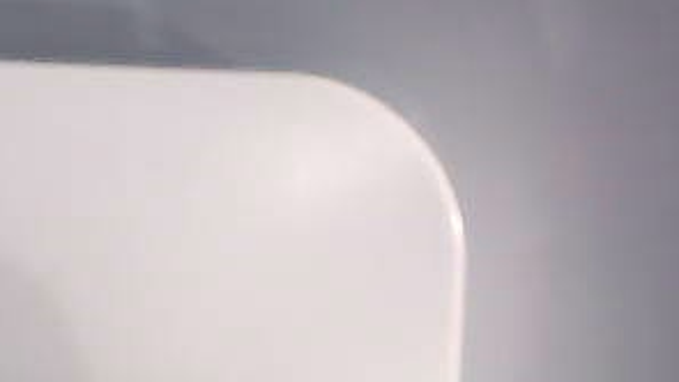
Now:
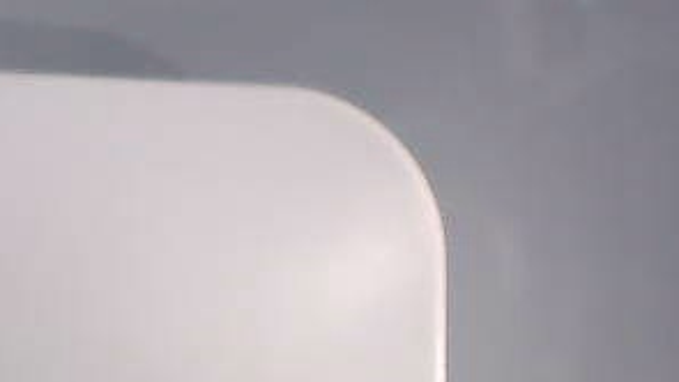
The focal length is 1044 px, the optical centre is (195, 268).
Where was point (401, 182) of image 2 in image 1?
moved
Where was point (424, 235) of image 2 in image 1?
moved
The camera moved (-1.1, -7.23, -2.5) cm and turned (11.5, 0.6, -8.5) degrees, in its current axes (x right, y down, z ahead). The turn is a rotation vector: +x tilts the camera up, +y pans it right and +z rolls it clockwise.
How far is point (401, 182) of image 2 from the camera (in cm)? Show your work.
Match in image 1: it moved, so can't triangulate
Depth ≈ 10.2 cm
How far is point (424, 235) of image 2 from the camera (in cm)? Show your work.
Match in image 1: it moved, so can't triangulate
Depth ≈ 10.2 cm
